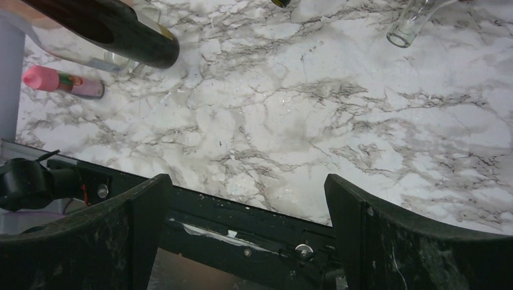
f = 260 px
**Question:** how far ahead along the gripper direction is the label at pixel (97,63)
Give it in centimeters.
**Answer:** 32.2 centimeters

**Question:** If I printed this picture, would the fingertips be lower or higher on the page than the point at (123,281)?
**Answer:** higher

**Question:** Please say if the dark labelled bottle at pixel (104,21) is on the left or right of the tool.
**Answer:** left

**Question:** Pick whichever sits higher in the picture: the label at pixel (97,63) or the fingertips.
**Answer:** the label at pixel (97,63)

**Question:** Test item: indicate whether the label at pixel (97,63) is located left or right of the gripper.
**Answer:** left

